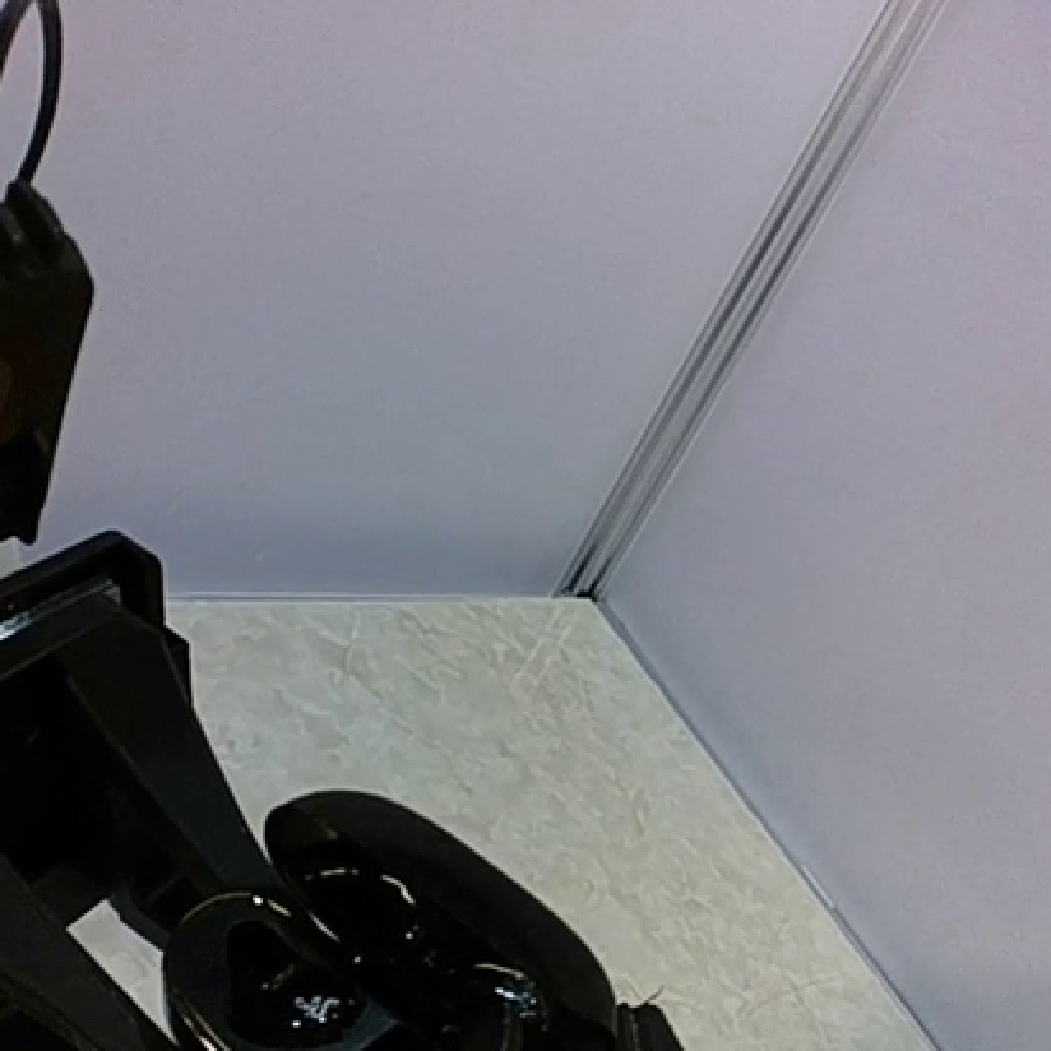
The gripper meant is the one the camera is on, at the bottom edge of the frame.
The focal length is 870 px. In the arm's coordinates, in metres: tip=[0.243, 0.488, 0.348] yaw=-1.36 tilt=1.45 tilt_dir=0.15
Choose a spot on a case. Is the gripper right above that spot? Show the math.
Case: at (286, 1019)
Going straight down, the gripper lands at: (567, 1041)
Error right in the picture ≈ -0.031 m
Error up in the picture ≈ 0.003 m
Picture right, in the arm's axes = (cos(yaw), sin(yaw)) = (cos(-1.36), sin(-1.36)) = (0.209, -0.978)
Picture up, in the arm's axes = (-sin(yaw), cos(yaw)) = (0.978, 0.209)
Move = error right × picture right + error up × picture up = -0.031 × (0.209, -0.978) + 0.003 × (0.978, 0.209) = (-0.004, 0.031) m
New position = tip + move = (0.243, 0.488) + (-0.004, 0.031) = (0.239, 0.519) m
Length of the move = √((-0.004)² + 0.031²) = 0.031 m
Lined up (within 0.02 m)? 0.031 ≥ 0.02, so no
